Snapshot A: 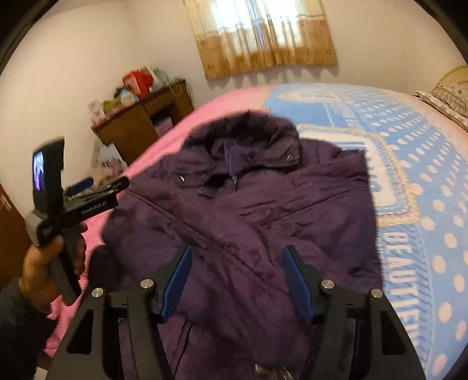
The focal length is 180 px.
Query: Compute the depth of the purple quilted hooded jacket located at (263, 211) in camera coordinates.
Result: Maybe 218 mm.
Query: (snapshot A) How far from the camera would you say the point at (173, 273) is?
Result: Depth: 81 mm.
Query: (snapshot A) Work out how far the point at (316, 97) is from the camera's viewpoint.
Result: Roughly 611 mm.
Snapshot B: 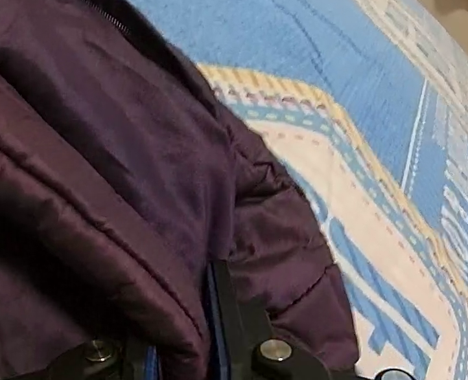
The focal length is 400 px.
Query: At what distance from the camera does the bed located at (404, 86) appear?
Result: 384 mm, roughly.
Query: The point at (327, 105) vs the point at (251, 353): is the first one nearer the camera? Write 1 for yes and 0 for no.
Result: 0
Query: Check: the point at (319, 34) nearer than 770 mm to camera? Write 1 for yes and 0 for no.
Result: 1
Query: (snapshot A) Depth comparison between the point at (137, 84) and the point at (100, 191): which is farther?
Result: The point at (137, 84) is further away.
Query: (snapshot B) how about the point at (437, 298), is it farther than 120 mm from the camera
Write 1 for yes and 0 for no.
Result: 1
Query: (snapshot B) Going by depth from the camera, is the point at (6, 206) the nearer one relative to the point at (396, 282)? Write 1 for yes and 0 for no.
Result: 1
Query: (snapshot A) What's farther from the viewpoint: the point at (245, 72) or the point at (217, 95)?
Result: The point at (217, 95) is the farther one.
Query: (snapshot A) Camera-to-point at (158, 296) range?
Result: Maybe 65 mm.
